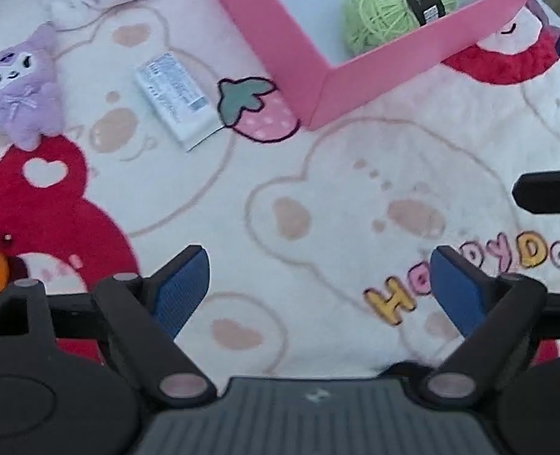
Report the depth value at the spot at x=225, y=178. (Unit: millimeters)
384 millimeters

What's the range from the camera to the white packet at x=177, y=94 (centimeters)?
37.5 centimeters

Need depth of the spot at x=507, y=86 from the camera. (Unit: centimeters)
42.6 centimeters

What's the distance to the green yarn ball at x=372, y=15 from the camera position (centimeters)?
35.1 centimeters

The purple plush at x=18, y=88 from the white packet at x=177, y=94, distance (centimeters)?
14.7 centimeters

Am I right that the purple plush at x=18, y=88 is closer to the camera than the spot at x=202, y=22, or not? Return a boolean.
True

